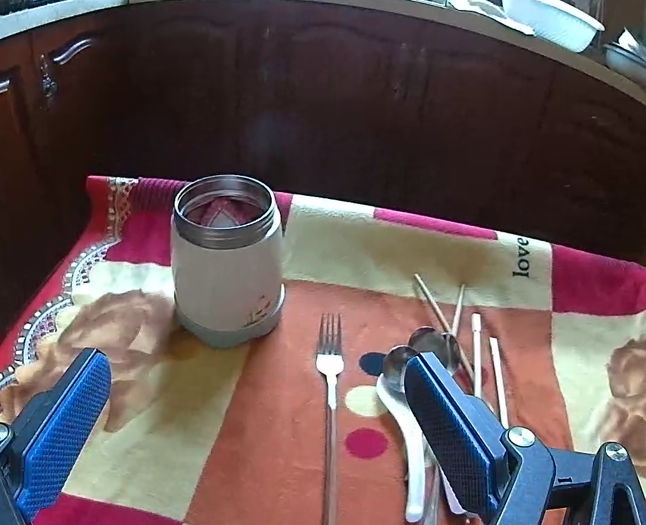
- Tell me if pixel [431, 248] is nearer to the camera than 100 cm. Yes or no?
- yes
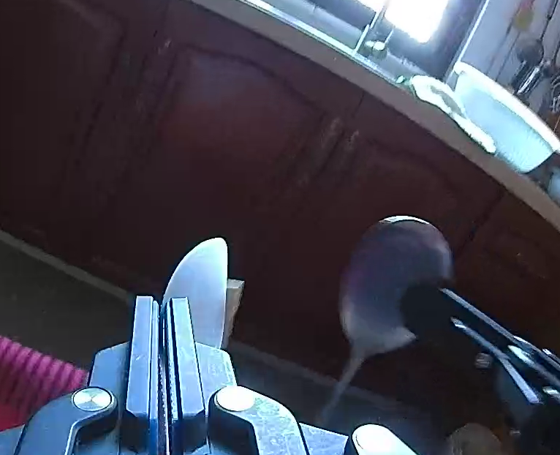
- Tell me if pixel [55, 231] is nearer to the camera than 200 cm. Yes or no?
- yes
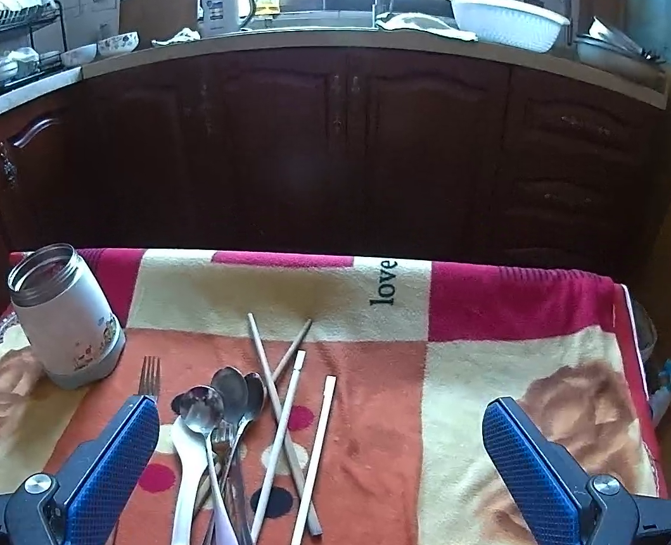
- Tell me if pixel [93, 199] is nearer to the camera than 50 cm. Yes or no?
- no
